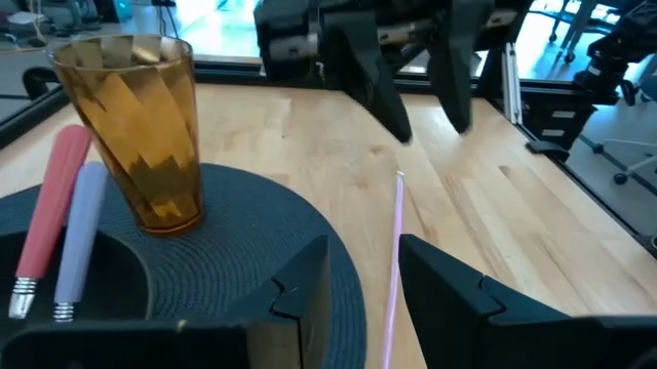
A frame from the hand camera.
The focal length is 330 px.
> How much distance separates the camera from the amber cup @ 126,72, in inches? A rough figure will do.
About 8 in.
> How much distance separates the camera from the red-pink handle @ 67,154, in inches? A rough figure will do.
About 8 in.
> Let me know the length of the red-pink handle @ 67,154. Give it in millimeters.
About 96 mm.
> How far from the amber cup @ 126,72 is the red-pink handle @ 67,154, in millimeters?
Close to 64 mm.
